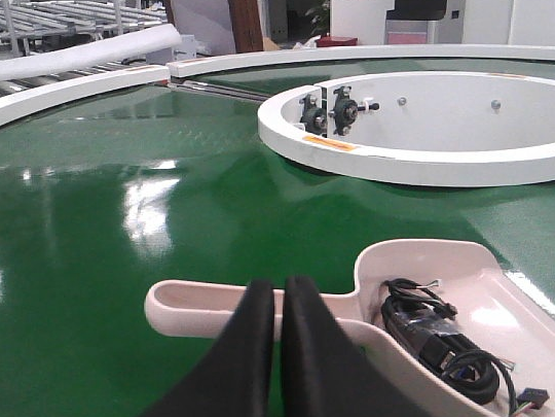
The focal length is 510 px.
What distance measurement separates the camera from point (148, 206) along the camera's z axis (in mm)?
597

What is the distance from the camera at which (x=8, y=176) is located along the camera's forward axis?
707 millimetres

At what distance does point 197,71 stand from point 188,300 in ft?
4.045

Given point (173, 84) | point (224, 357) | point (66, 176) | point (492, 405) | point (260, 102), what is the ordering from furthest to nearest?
point (173, 84) > point (260, 102) > point (66, 176) > point (492, 405) > point (224, 357)

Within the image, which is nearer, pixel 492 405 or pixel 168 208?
pixel 492 405

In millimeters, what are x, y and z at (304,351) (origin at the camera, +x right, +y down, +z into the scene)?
(4, 24, 85)

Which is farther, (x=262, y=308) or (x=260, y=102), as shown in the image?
(x=260, y=102)

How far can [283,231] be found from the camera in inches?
20.86

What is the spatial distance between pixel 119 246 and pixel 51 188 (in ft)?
0.689

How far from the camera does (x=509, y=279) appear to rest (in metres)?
0.428

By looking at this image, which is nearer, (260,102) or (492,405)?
(492,405)

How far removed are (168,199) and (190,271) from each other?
0.173m

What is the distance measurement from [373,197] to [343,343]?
52.1cm

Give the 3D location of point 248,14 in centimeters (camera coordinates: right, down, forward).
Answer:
(-11.4, -74.4, 192.8)

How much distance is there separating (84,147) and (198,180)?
0.262 metres

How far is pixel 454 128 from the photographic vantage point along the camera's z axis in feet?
3.673

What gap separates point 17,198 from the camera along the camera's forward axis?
2.081 feet

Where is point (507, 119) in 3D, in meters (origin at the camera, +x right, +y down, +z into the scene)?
(0.480, -0.185, 1.060)

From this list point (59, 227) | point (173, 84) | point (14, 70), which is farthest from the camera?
point (14, 70)

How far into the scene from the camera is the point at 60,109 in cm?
106.7

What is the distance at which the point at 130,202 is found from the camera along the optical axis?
611 mm

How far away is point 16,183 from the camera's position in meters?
0.680

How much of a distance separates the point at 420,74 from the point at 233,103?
0.424 m
